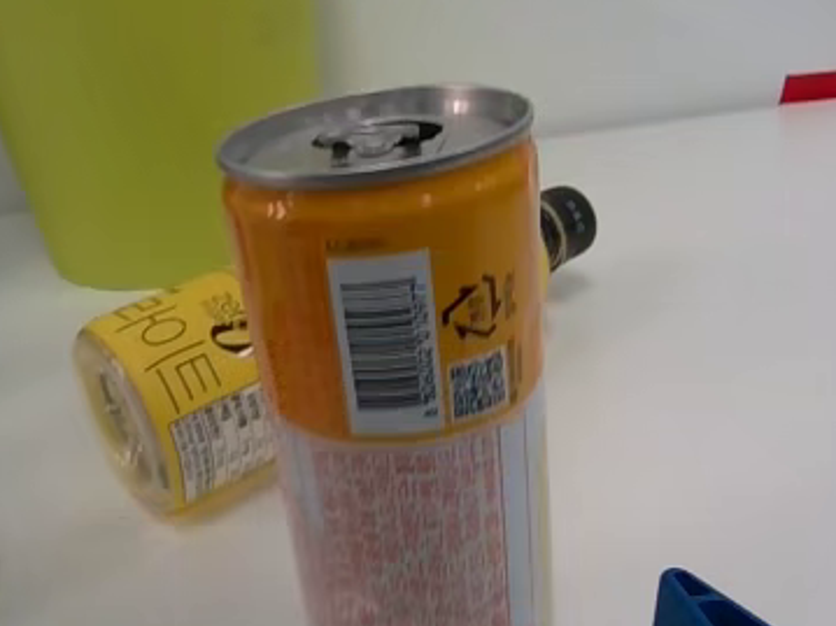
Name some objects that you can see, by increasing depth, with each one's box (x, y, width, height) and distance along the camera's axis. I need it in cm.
1. yellow bottle: [75, 270, 200, 244]; 25.7 cm
2. yellow bottle: [540, 186, 56, 110]; 35.6 cm

